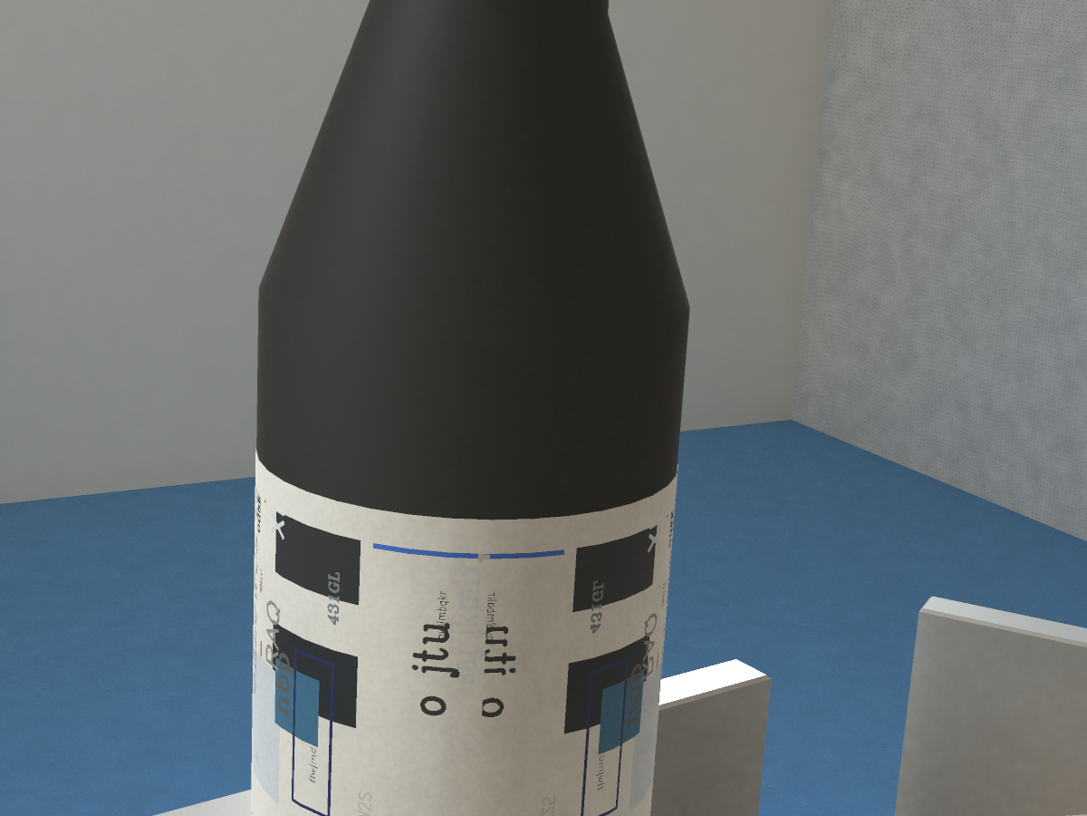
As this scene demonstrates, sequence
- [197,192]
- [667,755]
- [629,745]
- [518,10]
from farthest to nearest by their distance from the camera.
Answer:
[197,192] → [667,755] → [629,745] → [518,10]

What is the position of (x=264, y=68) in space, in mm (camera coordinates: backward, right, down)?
(-3717, -612, -743)

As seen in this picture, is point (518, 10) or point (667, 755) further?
point (667, 755)

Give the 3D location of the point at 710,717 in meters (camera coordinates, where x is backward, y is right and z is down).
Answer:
(-0.449, 0.044, 0.082)

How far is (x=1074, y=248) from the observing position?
12.460 feet

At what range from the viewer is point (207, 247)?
375.6 centimetres

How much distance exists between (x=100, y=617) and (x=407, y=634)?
2997 millimetres

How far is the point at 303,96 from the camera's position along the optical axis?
377.9 centimetres

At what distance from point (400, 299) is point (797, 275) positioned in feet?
14.673

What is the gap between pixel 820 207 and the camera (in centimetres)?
455.0

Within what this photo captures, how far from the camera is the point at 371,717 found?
8.80 inches

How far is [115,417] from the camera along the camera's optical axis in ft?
12.294

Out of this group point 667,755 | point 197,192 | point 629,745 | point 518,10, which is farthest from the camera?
point 197,192

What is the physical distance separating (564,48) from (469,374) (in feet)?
0.142

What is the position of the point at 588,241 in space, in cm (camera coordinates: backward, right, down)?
(-21.4, 0.6, -2.1)

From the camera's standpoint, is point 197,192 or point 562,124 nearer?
point 562,124

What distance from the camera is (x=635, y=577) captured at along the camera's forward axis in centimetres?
22.9

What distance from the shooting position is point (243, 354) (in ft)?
12.667

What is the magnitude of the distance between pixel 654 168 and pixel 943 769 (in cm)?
384.2

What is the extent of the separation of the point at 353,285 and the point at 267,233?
3.673 meters

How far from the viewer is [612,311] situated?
0.215m

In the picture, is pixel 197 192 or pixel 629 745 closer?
pixel 629 745

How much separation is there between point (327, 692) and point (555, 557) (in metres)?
0.036
